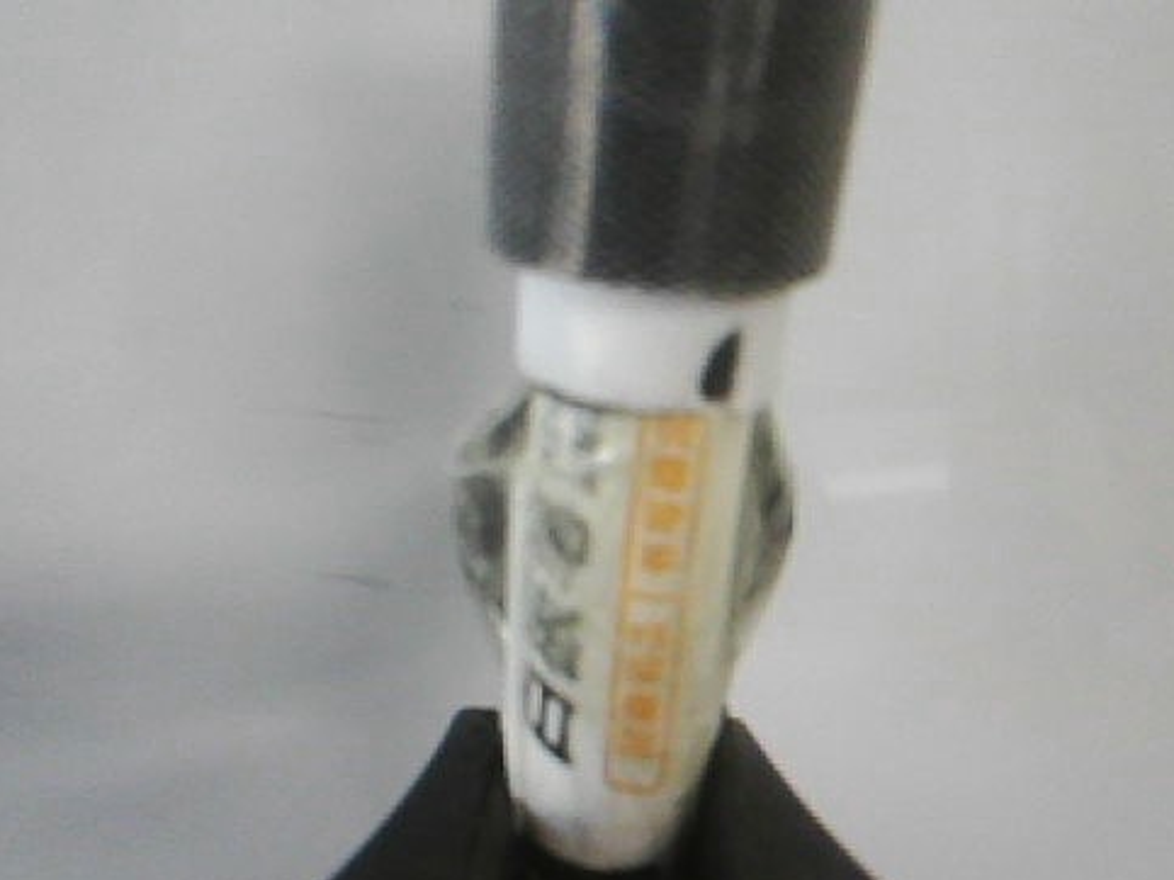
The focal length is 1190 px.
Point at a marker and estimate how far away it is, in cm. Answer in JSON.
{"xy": [669, 132], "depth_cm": 7.2}
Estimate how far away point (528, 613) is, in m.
0.094
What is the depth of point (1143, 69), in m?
0.127
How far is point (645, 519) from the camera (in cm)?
8.6
